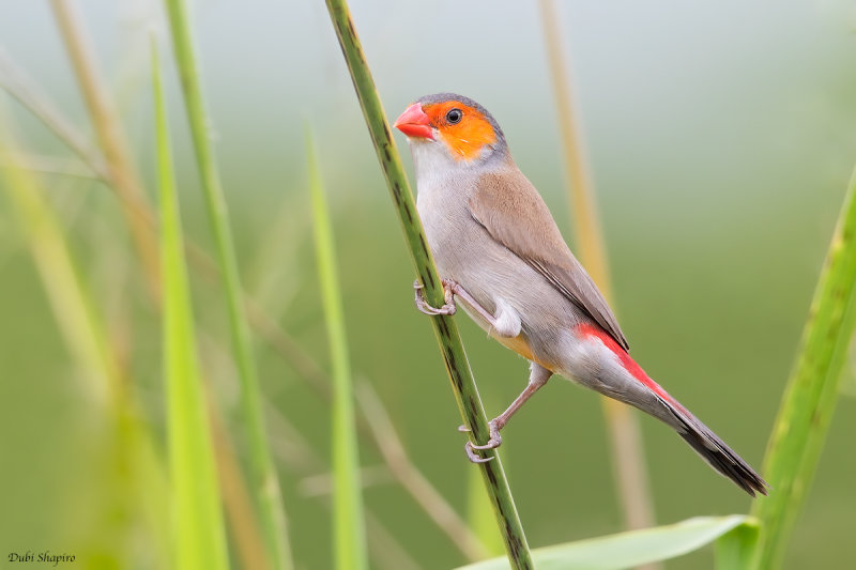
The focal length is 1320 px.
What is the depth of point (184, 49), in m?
0.233
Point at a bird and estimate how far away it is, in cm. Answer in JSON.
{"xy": [525, 273], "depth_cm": 25.7}
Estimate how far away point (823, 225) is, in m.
0.282
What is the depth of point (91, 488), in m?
0.318
